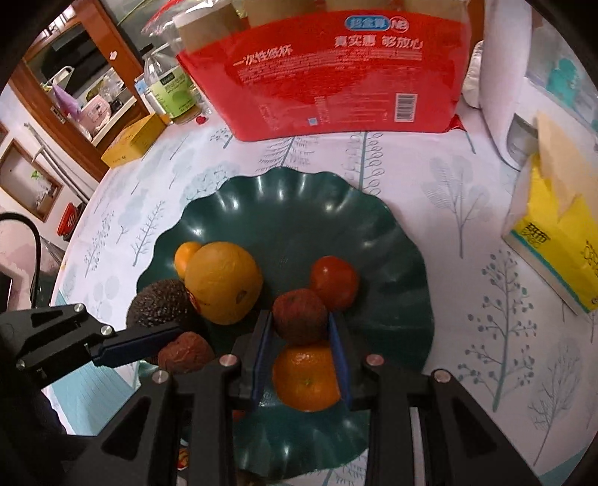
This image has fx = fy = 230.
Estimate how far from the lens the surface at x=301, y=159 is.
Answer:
8.8 inches
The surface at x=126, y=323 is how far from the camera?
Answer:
5.0 inches
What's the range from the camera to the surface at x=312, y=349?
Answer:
4.5 inches
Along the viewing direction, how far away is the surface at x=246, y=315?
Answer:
6.4 inches
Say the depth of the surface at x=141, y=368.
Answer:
5.7 inches
